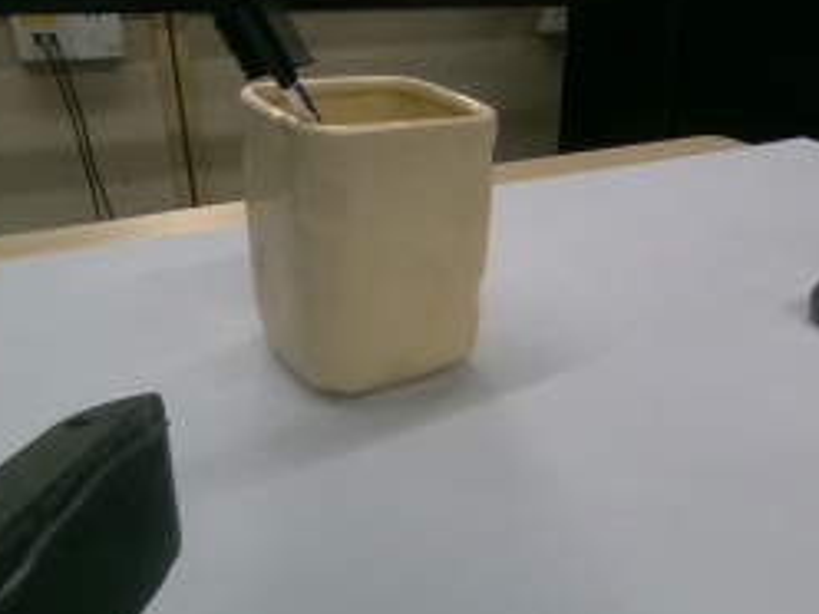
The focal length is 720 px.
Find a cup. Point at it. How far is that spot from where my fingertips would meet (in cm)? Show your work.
Where the fingertips would meet: pixel (501, 421), depth ≈ 11.4 cm
Cup: pixel (368, 232), depth ≈ 25.2 cm
Forward = object depth - fingertip depth = 25.2 - 11.4 = 13.8 cm
Right of the fingertips ≈ -3.5 cm
Down from the fingertips ≈ -5.7 cm
Straight-line distance = √(forward² + right² + down²) = √(13.8² + (-3.5)² + (-5.7)²) = 15.3 cm
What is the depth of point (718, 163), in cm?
61.0
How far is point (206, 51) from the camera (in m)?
1.38
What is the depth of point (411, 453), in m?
0.27
